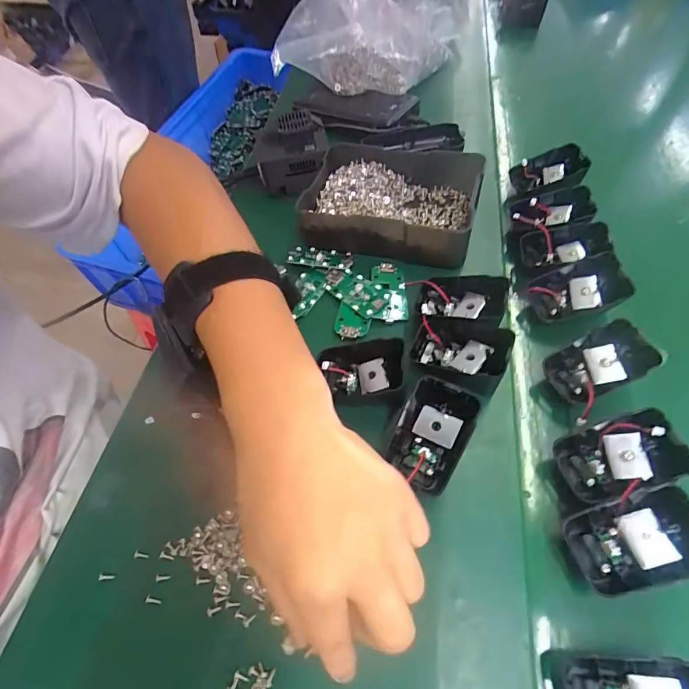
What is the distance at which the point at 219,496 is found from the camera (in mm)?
272

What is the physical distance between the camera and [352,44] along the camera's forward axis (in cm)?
46.2

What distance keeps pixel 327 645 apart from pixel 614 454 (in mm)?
208

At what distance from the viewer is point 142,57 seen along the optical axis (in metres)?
0.843

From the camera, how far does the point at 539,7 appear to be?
66.7 centimetres

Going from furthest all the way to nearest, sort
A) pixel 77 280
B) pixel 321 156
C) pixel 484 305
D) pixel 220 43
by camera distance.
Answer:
pixel 220 43, pixel 77 280, pixel 321 156, pixel 484 305

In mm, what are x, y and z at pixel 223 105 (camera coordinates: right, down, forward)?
(-267, -528, 903)

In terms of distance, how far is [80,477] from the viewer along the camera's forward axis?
327 mm

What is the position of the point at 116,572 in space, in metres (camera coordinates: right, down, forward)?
(-0.144, 0.144, 0.258)

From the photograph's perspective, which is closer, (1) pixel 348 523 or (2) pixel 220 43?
(1) pixel 348 523

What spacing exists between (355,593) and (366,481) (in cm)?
4.8

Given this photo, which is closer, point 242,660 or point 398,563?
point 398,563

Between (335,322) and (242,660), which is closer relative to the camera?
(242,660)

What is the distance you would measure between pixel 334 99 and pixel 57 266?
47.3 cm

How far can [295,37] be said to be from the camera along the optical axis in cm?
46.7

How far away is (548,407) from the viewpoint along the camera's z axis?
0.323 metres

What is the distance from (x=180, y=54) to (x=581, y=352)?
38.57 inches

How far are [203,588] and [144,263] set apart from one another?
0.466 m

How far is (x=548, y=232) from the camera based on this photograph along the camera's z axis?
36.7cm

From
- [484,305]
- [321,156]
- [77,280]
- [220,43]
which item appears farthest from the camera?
[220,43]

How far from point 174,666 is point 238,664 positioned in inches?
1.36

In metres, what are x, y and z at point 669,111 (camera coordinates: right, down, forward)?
(0.689, -0.495, 0.865)

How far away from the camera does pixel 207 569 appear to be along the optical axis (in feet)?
0.833
